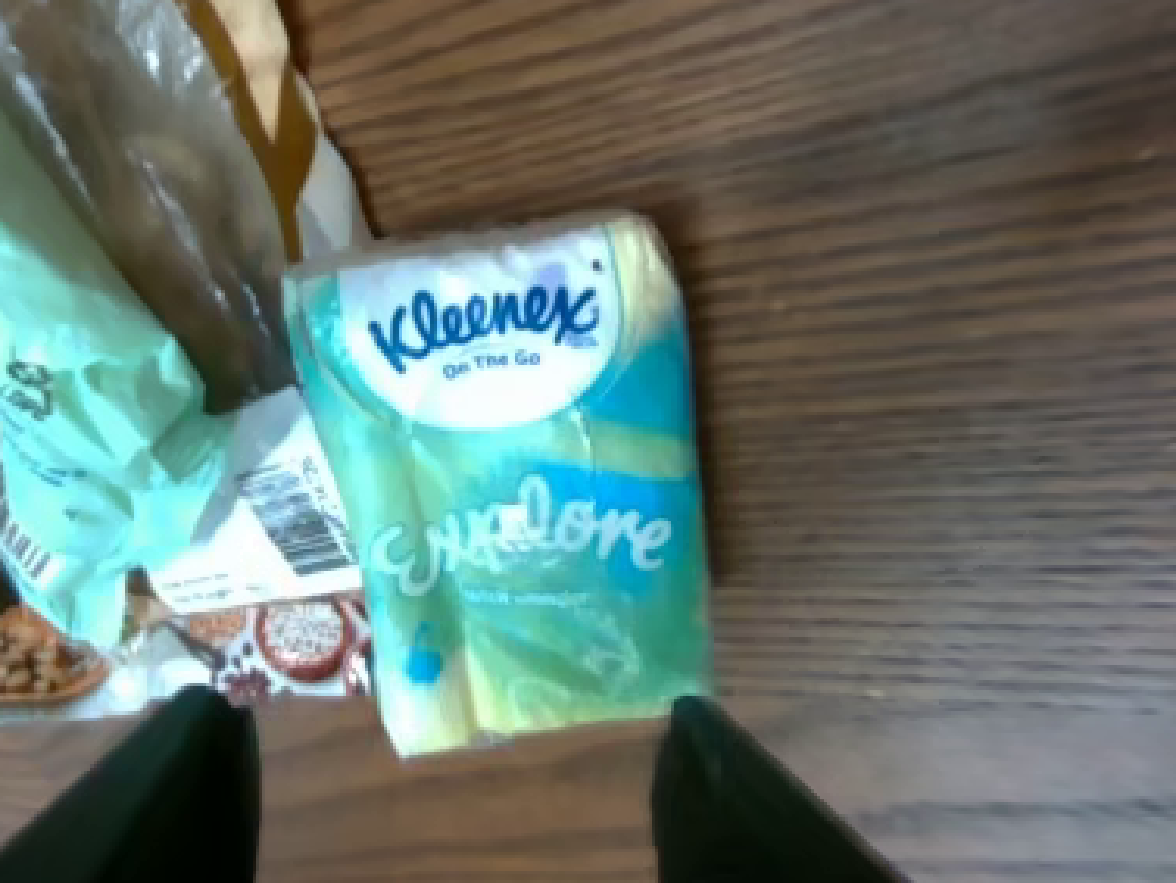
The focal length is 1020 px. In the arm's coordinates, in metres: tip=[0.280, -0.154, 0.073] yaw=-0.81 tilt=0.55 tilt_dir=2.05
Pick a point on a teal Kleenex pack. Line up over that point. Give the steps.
Teal Kleenex pack: at (491, 347)
Spot straight below the gripper: (637, 531)
Error right in the image: about -0.018 m
Error up in the image: about 0.026 m
Image right, in the arm's axes = (cos(yaw), sin(yaw)) = (cos(-0.81), sin(-0.81)) = (0.689, -0.724)
Image up, in the arm's axes = (-sin(yaw), cos(yaw)) = (0.724, 0.689)
Move = error right * image right + error up * image up = -0.018 * (0.689, -0.724) + 0.026 * (0.724, 0.689) = (0.006, 0.031) m
New position = tip + move = (0.280, -0.154) + (0.006, 0.031) = (0.286, -0.123) m
Length of the move = sqrt(0.006^2 + 0.031^2) = 0.032 m
Lined up before the move (within 0.02 m)? 0.032 >= 0.02, so no
